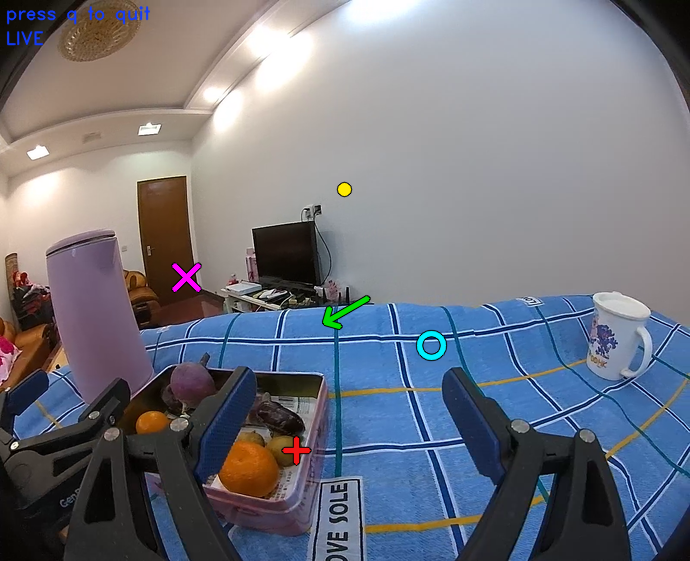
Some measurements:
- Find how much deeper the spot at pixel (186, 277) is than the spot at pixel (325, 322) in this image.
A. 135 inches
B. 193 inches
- A. 135 inches
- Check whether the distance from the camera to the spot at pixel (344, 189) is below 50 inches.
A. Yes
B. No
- B. No
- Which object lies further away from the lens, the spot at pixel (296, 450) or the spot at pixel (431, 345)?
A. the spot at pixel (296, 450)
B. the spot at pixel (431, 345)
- B. the spot at pixel (431, 345)
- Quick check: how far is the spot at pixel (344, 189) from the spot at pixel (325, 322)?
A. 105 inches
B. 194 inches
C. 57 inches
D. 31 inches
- C. 57 inches
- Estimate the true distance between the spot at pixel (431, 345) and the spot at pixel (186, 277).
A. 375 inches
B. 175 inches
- B. 175 inches
